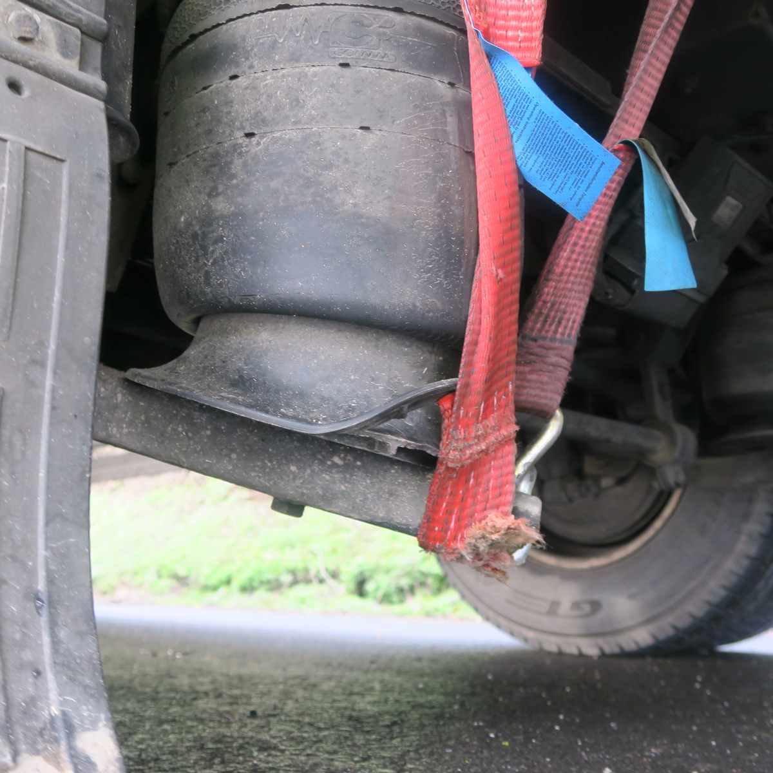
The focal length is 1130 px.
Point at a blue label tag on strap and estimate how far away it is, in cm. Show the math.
Position in the image: (549, 139)
Edges: (478, 32), (592, 205)
Size in pixels = √((592 - 478)² + (205 - 32)²) = 207 px
Physical size ≈ 14.2 cm
Distance = focal length × physical size / size in pixels = 1130 × 14.2 / 207 = 77.5 cm
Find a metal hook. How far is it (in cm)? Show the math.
Position in the image: (531, 468)
Edges: (513, 561), (559, 408)
Size in pixels = √((559 - 513)² + (561 - 408)²) = 160 px
Physical size ≈ 11.3 cm
Distance = focal length × physical size / size in pixels = 1130 × 11.3 / 160 = 79.8 cm
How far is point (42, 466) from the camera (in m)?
0.685
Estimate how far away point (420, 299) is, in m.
0.793
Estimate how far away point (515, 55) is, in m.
0.791
